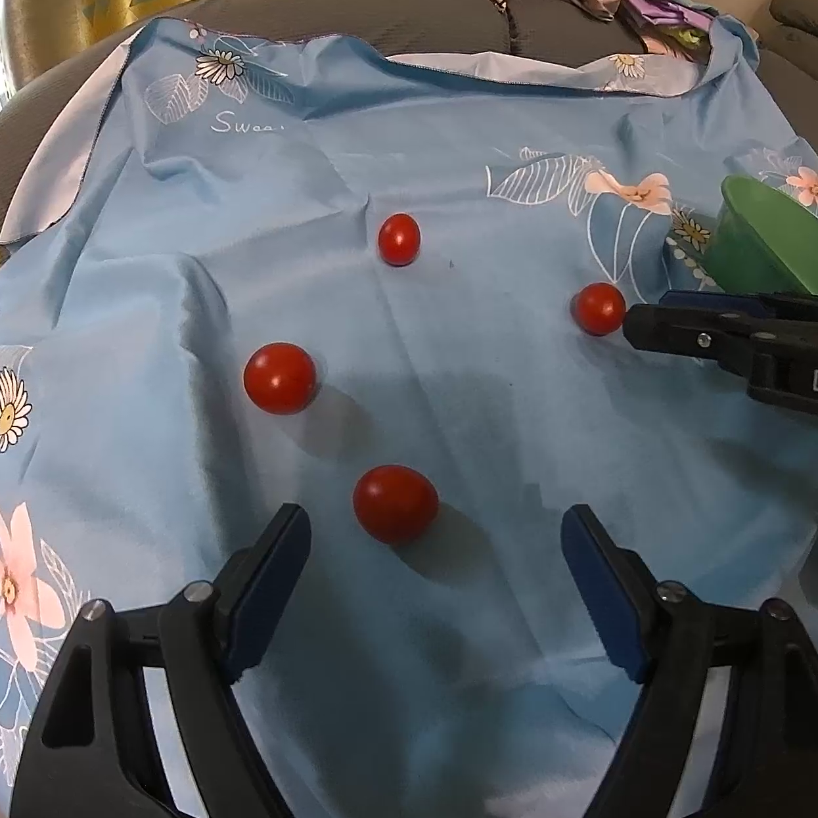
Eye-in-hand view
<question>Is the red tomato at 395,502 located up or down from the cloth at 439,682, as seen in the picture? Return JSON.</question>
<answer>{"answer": "up"}</answer>
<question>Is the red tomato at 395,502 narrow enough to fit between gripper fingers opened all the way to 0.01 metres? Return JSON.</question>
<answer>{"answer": false}</answer>
